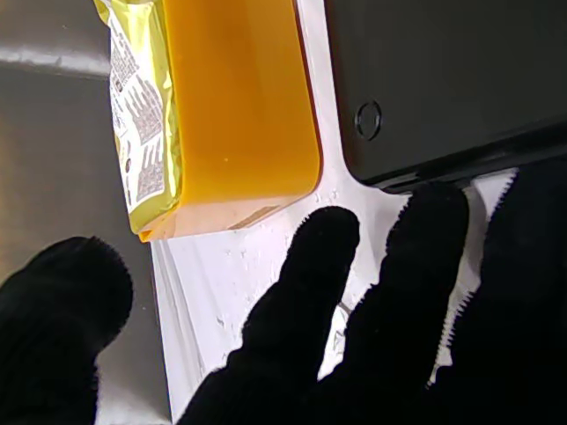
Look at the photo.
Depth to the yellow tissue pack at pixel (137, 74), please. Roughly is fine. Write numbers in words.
twenty centimetres
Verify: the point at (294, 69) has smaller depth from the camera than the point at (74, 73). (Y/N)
Y
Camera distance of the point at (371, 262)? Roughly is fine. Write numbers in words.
eighteen centimetres
